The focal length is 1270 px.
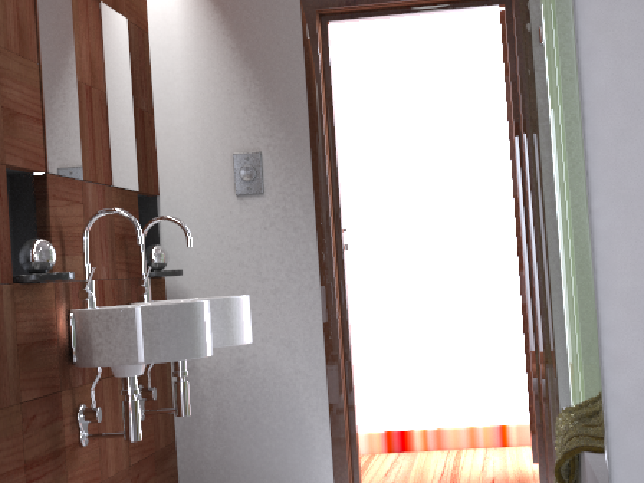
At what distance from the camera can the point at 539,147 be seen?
230cm

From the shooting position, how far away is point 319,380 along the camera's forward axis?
7.70ft

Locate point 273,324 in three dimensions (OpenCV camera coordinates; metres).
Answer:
(-0.09, 0.15, 2.36)

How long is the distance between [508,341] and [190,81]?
0.76 meters

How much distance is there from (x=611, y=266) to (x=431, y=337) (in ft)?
1.14

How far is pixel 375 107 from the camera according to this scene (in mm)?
2342

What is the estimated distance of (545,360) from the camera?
2.29 meters

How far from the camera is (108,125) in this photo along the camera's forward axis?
2.41m

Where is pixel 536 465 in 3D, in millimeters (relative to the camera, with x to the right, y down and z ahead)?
(387, 402, 2292)

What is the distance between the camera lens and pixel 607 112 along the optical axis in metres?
2.31

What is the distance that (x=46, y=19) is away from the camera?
7.97ft

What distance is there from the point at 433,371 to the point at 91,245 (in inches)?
27.0

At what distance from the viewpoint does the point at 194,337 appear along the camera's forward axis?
7.81 feet

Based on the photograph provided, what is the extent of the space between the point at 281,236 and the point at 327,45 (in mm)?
364

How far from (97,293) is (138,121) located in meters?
0.33

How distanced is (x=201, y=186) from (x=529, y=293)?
64 cm

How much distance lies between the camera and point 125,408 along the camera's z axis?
240 centimetres

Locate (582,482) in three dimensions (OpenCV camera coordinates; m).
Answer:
(0.47, 0.43, 2.28)
